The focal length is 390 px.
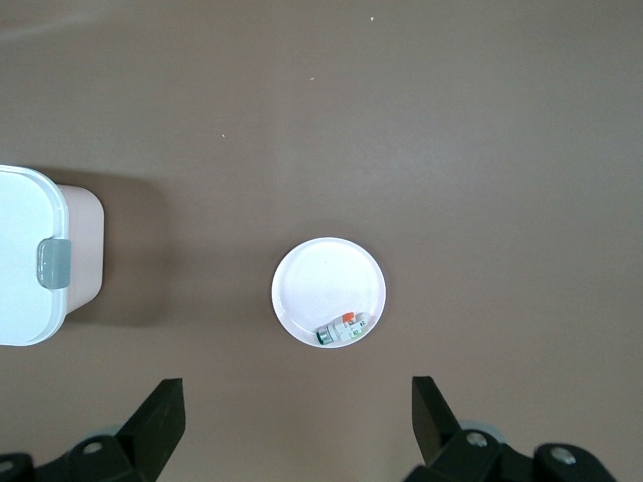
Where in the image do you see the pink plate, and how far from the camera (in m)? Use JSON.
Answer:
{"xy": [329, 290], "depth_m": 0.645}

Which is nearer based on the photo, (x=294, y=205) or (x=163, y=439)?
(x=163, y=439)

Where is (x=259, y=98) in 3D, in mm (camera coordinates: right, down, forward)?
(-102, -229, 618)

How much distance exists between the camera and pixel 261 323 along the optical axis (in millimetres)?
658

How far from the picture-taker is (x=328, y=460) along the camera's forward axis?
0.68 m

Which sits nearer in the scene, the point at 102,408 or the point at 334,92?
the point at 334,92

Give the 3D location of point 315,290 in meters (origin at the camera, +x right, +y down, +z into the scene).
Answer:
(-0.013, 0.080, 0.646)

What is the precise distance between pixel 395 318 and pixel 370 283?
7.5cm

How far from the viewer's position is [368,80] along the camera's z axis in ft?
2.00

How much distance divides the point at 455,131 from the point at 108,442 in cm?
62.1

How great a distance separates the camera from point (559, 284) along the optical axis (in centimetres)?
63.7

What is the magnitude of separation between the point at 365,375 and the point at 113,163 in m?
0.55

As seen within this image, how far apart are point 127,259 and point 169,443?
587mm

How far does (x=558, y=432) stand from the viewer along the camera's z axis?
0.67 metres

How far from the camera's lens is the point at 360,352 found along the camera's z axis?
0.66 metres

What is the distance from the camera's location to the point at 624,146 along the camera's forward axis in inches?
24.02

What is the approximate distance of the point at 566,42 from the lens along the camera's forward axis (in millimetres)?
596

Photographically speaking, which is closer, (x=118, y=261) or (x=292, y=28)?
(x=292, y=28)
